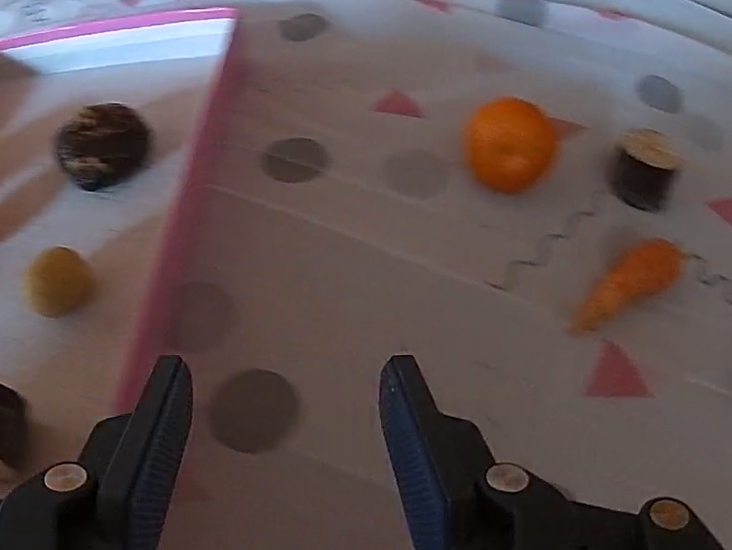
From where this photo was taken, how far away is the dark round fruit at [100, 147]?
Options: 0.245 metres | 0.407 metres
0.245 metres
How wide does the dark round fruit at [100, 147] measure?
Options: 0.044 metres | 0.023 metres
0.044 metres
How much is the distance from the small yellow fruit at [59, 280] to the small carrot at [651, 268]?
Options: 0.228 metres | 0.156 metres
0.228 metres
